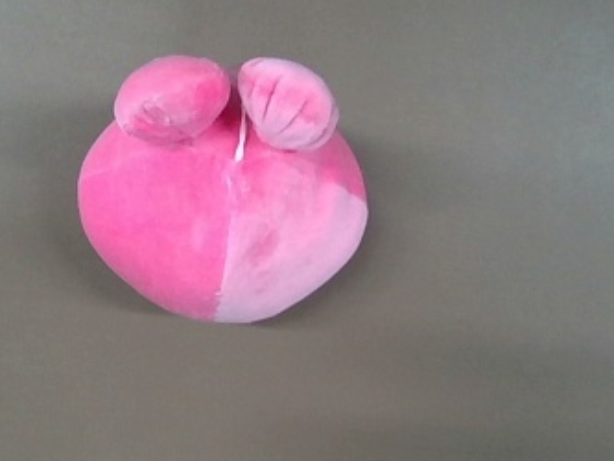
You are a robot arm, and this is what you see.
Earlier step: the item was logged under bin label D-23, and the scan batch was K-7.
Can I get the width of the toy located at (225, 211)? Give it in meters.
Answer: 0.182 metres
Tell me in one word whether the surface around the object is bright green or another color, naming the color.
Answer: Gray
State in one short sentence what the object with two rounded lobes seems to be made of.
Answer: It seems to be made of soft, stuffed plush fabric.
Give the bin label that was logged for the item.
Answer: Bin label D-23
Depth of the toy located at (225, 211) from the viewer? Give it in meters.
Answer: 0.392 metres
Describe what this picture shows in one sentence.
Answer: A pink plush toy with a rounded body and two small rounded lobes lies on a plain gray surface.
